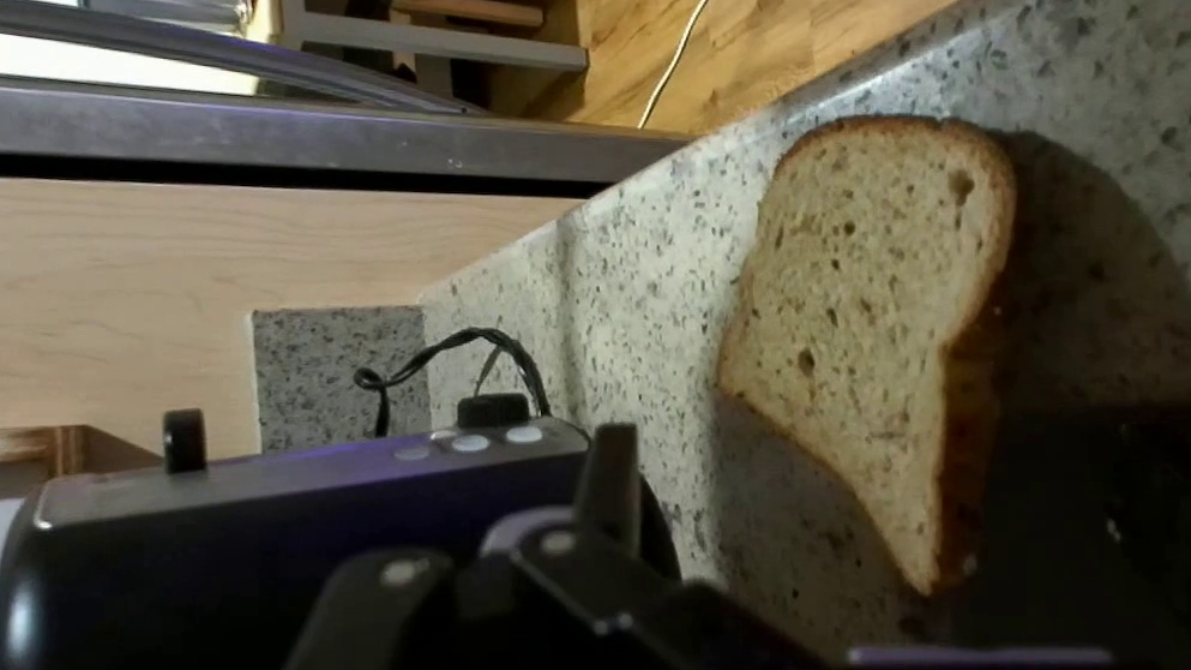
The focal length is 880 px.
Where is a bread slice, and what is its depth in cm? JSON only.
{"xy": [862, 328], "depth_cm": 19.4}
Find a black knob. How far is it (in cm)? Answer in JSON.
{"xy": [500, 408], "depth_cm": 33.9}
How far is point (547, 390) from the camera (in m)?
0.385
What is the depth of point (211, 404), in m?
0.529
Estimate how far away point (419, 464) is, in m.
0.289
